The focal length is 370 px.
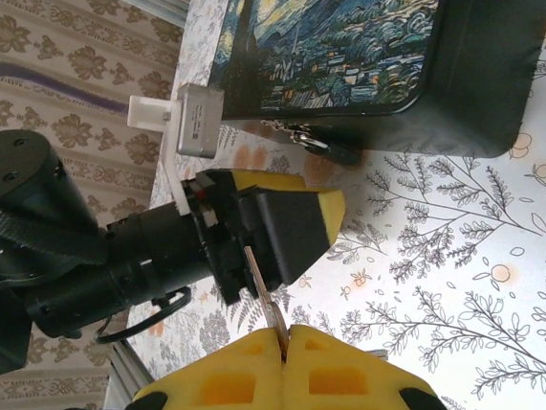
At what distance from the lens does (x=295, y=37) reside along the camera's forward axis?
0.23 metres

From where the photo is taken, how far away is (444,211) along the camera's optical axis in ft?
0.72

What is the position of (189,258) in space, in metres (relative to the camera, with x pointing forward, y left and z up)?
(0.228, 0.051, -0.032)

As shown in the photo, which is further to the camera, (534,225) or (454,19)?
(534,225)

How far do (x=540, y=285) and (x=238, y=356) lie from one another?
0.543 ft

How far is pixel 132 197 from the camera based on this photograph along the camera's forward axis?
800 millimetres

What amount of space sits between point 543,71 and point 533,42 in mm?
16

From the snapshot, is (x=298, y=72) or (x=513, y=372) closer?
(x=513, y=372)

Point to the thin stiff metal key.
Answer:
(260,285)

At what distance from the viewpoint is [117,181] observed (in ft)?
2.57

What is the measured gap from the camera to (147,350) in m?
0.60

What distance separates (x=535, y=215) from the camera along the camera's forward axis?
0.18 meters

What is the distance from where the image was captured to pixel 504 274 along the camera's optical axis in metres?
0.19

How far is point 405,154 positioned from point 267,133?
12.3 cm

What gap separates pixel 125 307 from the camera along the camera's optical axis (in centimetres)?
22.6

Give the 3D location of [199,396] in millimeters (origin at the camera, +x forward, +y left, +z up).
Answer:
(65, 13, -34)

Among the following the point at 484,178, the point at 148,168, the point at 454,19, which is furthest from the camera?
the point at 148,168

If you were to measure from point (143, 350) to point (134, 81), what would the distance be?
1.780ft
